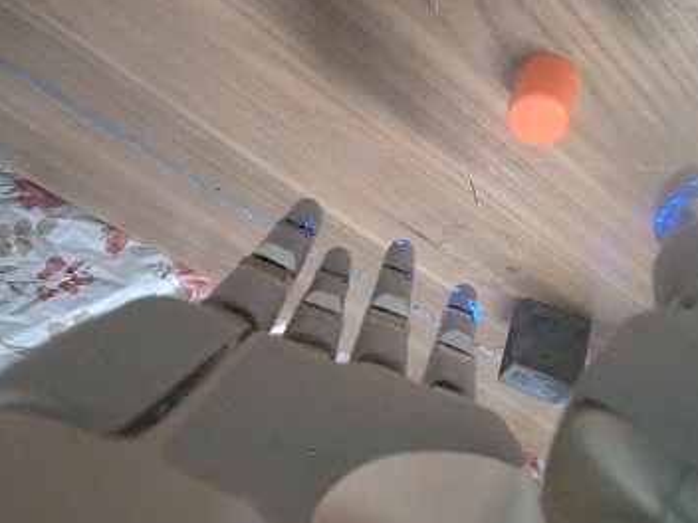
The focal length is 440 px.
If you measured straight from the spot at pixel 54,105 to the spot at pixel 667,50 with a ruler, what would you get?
17.5 inches.
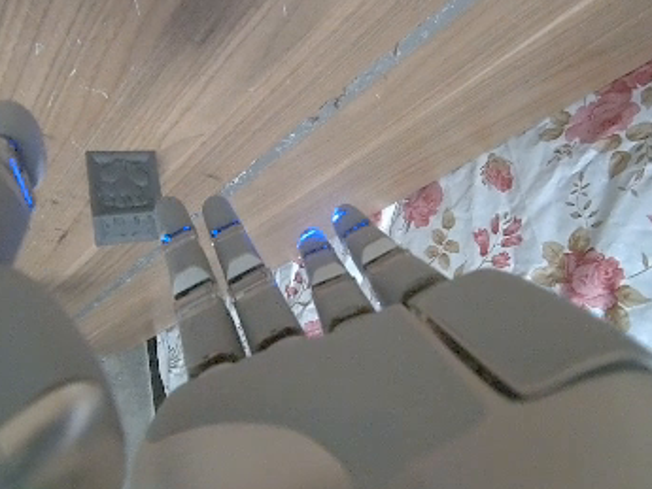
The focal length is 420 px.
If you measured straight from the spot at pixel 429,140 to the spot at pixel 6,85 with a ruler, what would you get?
15.2 inches.
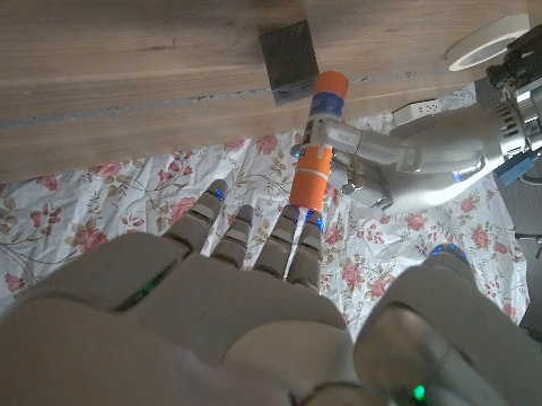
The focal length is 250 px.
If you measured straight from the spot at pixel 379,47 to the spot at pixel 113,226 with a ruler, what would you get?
23.2 inches.
